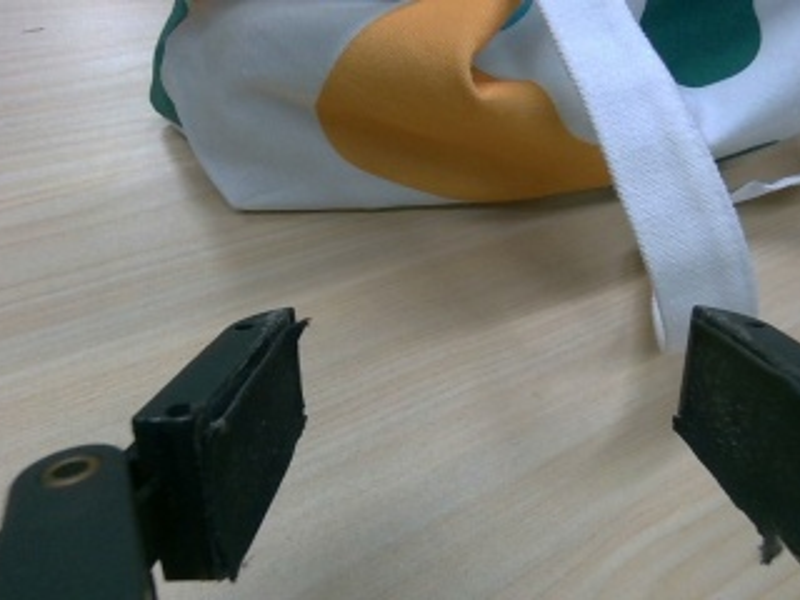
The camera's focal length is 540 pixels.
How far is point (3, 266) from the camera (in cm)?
17.2
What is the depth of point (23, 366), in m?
0.15
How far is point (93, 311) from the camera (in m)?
0.17
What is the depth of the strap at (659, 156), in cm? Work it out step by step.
Real size: about 2.2 cm
Edge pixels: (613, 174), (704, 141)
Apparent size = sqrt((704 - 613)^2 + (174 - 141)^2) = 97 px
Distance from the camera = focal length * real size / apparent size = 540 * 2.2 / 97 = 12.2 cm
